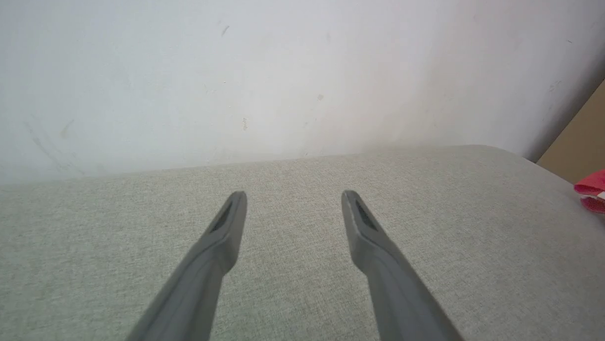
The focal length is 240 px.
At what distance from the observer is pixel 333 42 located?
14.23 inches

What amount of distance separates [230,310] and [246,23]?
315 millimetres

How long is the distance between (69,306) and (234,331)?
9.2cm

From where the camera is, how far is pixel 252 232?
0.607 feet

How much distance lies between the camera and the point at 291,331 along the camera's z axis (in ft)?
0.434

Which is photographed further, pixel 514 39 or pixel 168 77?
pixel 514 39

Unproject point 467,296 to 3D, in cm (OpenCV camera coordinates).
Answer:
(10.8, 8.3, 15.9)

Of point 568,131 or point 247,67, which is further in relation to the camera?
point 568,131

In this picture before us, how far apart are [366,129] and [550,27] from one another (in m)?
0.497

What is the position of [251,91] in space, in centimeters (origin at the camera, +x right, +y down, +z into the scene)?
(-7.5, -11.8, 36.0)

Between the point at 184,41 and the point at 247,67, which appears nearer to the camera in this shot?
the point at 184,41

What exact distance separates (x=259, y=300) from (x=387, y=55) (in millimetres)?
414

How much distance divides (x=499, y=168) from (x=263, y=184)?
12.19 inches

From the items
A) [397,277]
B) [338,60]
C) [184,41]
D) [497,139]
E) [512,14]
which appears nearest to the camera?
[397,277]

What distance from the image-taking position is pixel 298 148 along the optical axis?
45.3 centimetres

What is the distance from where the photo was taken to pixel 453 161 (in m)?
0.319

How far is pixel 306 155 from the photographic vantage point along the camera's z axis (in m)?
0.471

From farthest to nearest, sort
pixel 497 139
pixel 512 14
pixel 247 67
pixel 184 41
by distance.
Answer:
pixel 497 139, pixel 512 14, pixel 247 67, pixel 184 41

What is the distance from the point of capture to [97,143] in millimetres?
322

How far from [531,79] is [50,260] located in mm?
919

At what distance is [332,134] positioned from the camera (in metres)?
0.465

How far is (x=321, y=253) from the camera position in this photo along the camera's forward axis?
0.175 metres

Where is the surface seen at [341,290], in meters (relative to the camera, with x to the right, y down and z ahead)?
(0.024, 0.074, 0.154)
